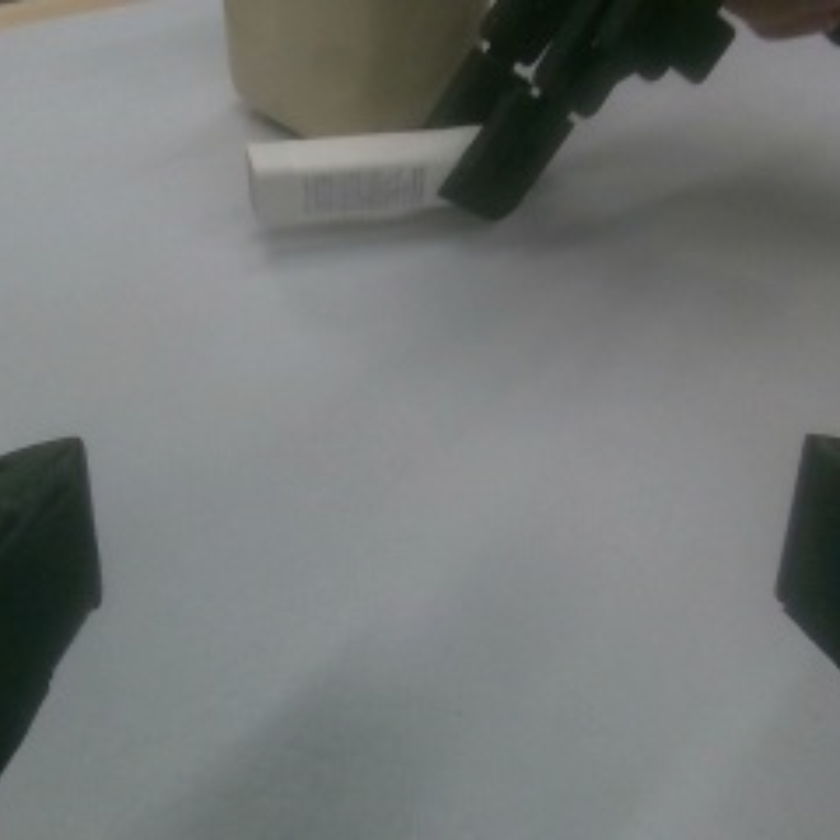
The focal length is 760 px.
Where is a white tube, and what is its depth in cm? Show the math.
Pixel: (351, 176)
Endpoints: (251, 186), (447, 172)
Apparent size = √((447 − 251)² + (186 − 172)²) = 196 px
Real size ≈ 6.1 cm
Depth = focal length × real size / apparent size = 760 × 6.1 / 196 = 23.7 cm
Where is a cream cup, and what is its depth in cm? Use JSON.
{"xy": [341, 61], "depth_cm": 25.5}
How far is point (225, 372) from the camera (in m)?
0.203
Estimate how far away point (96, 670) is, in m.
0.145
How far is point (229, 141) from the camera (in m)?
0.292
